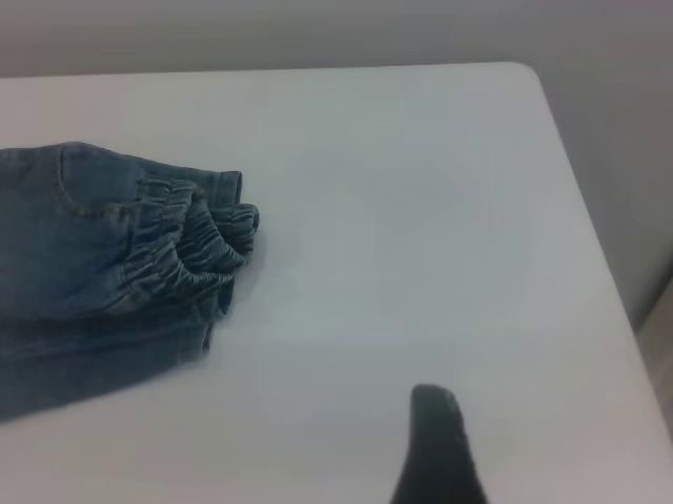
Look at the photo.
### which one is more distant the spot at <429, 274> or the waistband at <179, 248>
the spot at <429, 274>

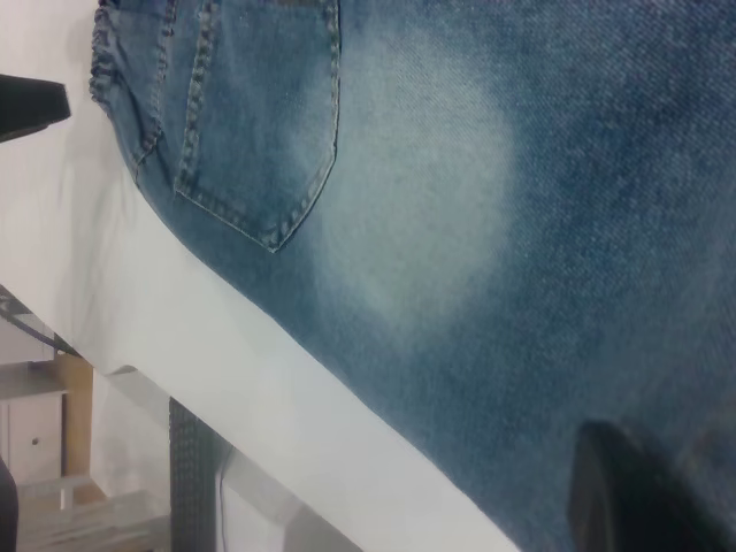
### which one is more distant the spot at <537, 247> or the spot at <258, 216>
the spot at <258, 216>

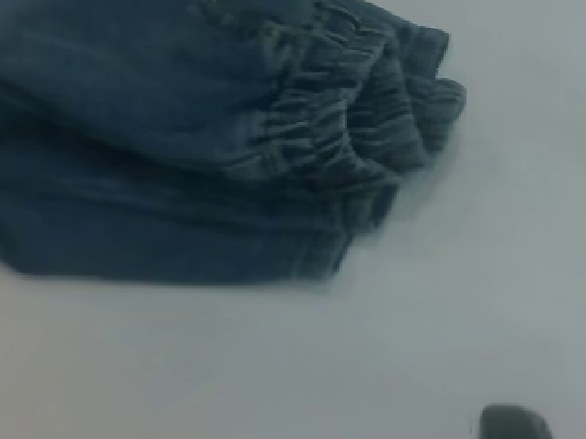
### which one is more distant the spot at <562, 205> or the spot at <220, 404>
the spot at <562, 205>

